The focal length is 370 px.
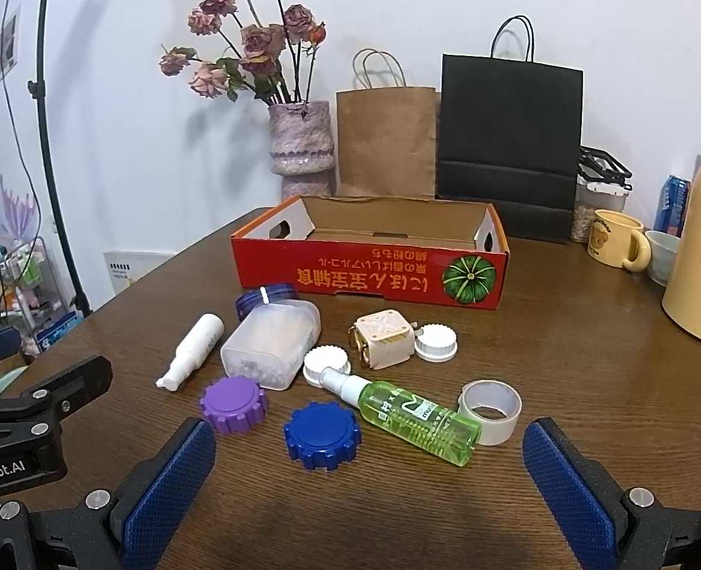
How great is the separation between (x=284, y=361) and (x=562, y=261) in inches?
18.48

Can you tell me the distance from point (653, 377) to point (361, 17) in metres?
0.794

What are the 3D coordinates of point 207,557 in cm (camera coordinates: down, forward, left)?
(15.8, 16.3, 8.8)

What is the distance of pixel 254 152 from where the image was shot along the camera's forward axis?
0.835 meters

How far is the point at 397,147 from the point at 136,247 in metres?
0.922

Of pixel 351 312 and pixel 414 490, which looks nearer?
pixel 414 490

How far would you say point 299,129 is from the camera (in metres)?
0.659

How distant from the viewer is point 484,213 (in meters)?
0.560

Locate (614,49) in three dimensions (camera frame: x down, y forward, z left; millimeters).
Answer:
(-489, 483, -513)

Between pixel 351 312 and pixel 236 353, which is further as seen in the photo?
pixel 351 312

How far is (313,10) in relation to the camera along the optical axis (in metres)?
0.642

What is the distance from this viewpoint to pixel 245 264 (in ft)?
1.486

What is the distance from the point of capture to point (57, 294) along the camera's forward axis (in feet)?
4.683

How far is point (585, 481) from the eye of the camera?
6.5 centimetres

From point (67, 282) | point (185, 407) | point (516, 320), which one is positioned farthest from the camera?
point (67, 282)

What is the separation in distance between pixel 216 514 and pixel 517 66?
0.710 m

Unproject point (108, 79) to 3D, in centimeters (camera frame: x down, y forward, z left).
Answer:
(-66.3, 85.1, 77.2)

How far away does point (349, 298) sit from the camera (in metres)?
0.434

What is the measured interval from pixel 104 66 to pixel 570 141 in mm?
1292

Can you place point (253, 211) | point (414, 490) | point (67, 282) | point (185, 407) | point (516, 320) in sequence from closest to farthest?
1. point (414, 490)
2. point (185, 407)
3. point (516, 320)
4. point (253, 211)
5. point (67, 282)

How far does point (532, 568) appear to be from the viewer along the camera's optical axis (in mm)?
144

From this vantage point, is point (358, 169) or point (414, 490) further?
point (358, 169)

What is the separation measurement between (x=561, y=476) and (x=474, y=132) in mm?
615
